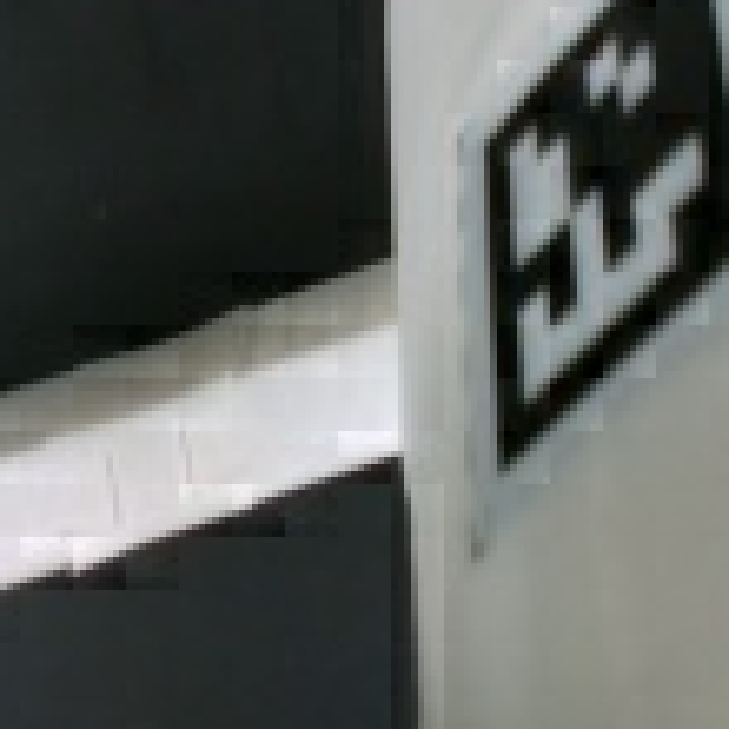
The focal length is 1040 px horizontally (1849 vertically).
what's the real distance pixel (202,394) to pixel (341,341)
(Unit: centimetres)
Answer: Just about 3.7 centimetres.
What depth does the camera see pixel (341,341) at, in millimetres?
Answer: It's roughly 269 millimetres from the lens.
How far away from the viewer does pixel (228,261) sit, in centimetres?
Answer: It's roughly 29.6 centimetres from the lens.
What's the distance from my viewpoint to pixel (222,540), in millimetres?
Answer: Roughly 313 millimetres from the viewpoint.
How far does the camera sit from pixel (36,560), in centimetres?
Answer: Estimated at 28.2 centimetres.
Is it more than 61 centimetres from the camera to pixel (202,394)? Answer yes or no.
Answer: No
